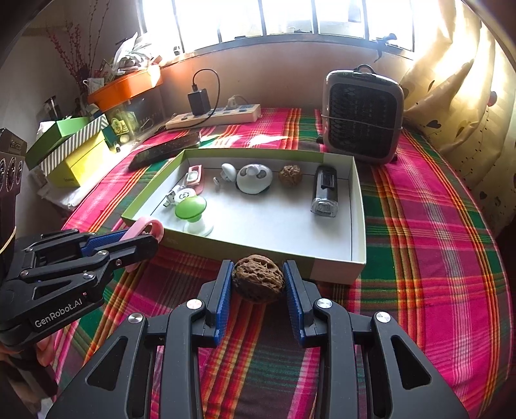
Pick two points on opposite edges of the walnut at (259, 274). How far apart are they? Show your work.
Actual size ~ 2.7 cm
Edges: (251, 302), (265, 256)
Apparent size = sqrt((265 - 251)**2 + (302 - 256)**2) = 48 px
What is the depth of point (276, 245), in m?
0.183
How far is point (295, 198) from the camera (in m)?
0.222
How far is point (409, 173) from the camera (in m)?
0.237
